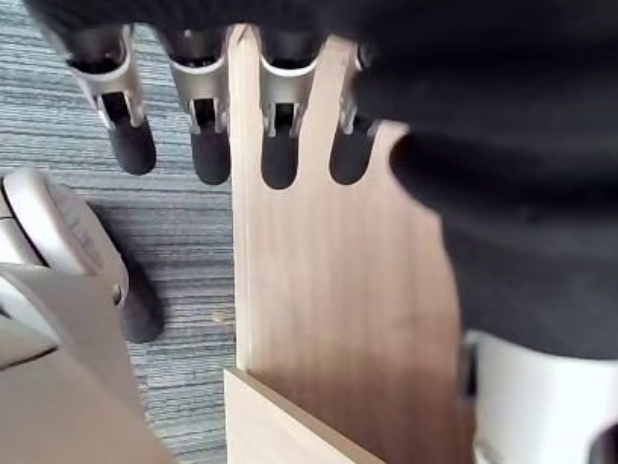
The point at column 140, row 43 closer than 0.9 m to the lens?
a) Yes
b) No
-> a
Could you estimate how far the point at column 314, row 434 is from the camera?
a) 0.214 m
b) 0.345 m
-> b
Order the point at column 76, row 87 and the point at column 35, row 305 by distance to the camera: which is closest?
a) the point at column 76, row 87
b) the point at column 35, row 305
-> b
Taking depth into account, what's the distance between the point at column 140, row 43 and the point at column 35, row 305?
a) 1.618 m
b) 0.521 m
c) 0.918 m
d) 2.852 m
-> b
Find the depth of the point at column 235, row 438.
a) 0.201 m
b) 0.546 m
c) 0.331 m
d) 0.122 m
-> b
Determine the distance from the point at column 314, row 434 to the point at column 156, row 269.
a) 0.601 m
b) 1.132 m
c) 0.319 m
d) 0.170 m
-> c
